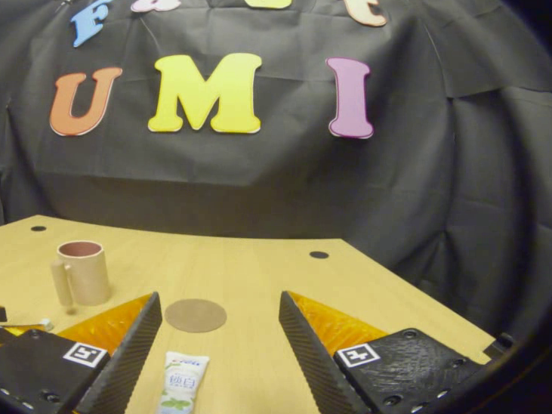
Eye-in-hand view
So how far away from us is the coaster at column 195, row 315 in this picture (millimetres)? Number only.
341
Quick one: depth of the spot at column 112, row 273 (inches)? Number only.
16.1
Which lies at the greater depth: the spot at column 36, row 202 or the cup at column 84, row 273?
spot at column 36, row 202
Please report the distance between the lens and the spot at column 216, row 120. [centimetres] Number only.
68.8
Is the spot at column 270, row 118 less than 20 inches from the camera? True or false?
false
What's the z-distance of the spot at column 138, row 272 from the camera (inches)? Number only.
17.4
